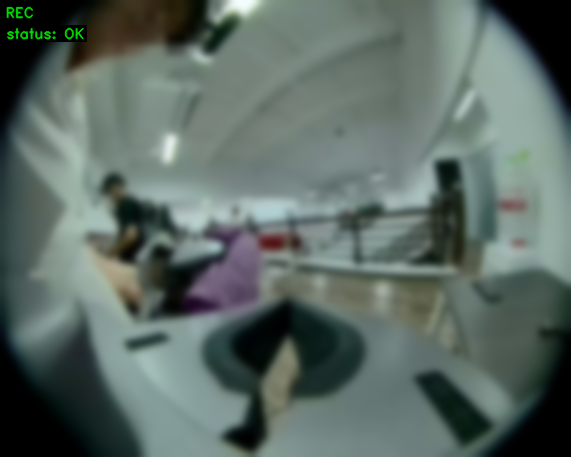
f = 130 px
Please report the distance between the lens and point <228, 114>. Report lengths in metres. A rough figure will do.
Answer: Approximately 2.2 meters.
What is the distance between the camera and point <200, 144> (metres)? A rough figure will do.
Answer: Approximately 2.9 meters.
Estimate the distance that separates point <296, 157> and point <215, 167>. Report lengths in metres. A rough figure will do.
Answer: Approximately 2.8 meters.
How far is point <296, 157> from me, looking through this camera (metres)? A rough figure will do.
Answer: Approximately 4.4 meters.
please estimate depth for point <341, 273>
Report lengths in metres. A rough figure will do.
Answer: Approximately 2.3 meters.
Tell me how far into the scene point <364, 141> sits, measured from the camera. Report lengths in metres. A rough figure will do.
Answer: Approximately 3.5 meters.
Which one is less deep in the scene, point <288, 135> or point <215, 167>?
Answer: Point <288, 135>.
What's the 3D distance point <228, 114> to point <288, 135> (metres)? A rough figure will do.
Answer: Approximately 1.7 meters.
